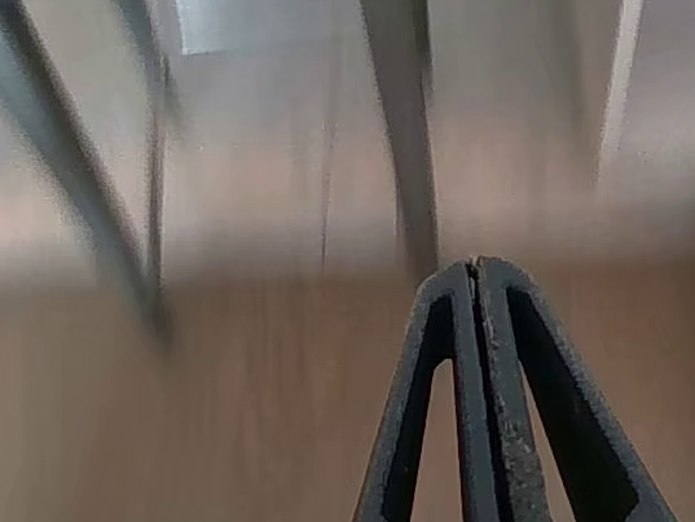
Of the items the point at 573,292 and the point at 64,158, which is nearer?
the point at 64,158

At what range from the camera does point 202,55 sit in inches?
55.99

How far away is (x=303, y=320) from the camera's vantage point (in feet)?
3.547

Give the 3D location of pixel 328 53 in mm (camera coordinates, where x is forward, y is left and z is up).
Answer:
(1375, 27, 331)

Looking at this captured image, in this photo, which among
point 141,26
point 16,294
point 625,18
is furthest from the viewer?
point 141,26

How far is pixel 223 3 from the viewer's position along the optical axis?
4.861 ft

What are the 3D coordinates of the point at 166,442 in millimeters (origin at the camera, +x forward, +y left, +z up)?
(1016, 217, -221)

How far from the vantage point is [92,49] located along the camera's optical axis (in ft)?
4.851

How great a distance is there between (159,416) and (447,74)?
666 millimetres

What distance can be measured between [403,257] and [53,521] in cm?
53.5

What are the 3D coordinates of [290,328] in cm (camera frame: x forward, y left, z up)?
(107.7, 7.0, -8.9)

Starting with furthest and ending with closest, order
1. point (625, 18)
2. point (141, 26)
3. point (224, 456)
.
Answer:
point (141, 26) > point (224, 456) > point (625, 18)

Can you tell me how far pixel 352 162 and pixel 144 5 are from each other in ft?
1.774

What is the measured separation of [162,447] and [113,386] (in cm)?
11.6

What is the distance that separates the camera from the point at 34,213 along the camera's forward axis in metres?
1.272

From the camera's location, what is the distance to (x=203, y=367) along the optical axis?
106.9cm

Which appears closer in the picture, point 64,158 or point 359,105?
point 64,158

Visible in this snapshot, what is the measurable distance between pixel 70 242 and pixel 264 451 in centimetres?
45.6

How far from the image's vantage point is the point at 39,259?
1.217 m

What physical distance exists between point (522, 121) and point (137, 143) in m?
0.587

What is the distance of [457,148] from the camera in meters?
1.211

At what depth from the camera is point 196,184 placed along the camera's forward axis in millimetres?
1251

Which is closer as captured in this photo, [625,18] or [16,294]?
[625,18]
